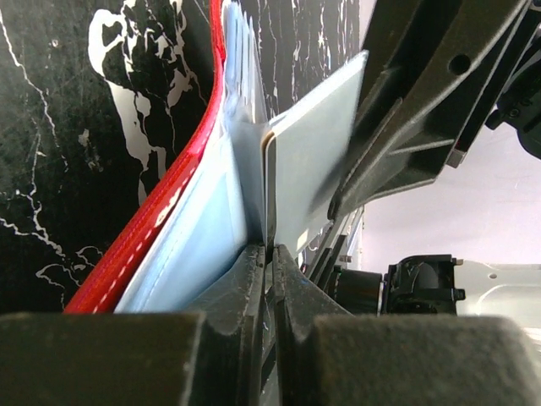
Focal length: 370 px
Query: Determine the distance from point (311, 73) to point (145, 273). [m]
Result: 0.284 m
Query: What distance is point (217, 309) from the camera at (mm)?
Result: 80 mm
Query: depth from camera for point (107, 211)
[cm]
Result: 11.8 cm
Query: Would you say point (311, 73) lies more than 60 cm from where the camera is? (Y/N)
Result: N
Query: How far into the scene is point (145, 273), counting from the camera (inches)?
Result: 3.5 in
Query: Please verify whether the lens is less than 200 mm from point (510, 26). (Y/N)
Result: Y
